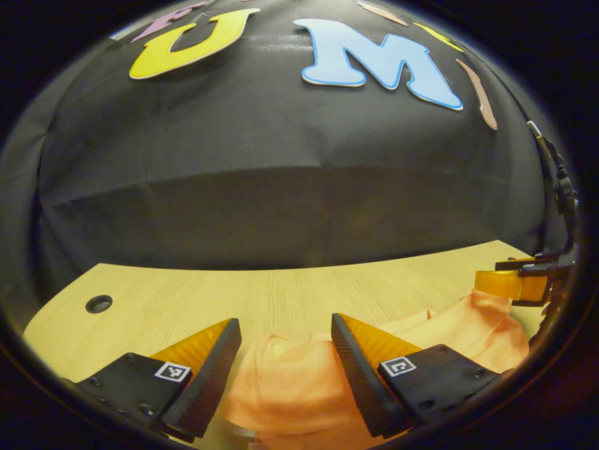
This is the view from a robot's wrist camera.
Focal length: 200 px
Input: Which is closer: the spot at pixel <174, 254>, the spot at pixel <187, 298>? Return JSON.
Output: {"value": "spot at pixel <187, 298>"}
Input: Has the spot at pixel <412, 126> got more than 100 mm of space between it and the camera? Return JSON.
Output: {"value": true}
Input: Find the real distance, not the image one, between the spot at pixel <181, 142> and the spot at pixel <412, 126>. [mm] Return JSON.
Output: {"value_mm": 403}
Input: Taking depth into account, what's the distance between the spot at pixel <187, 298> and the spot at pixel <261, 100>? [mm] Return JSON.
Output: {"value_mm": 368}
Input: Quick one: depth of the spot at pixel <246, 297>? [mm] Return JSON.
Output: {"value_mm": 265}
Input: What's the depth to the spot at pixel <181, 142>? [mm] Return JSON.
Output: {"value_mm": 263}
Input: How far is the spot at pixel <261, 100> from where the picture was taken? [mm] Return JSON.
Output: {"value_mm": 257}
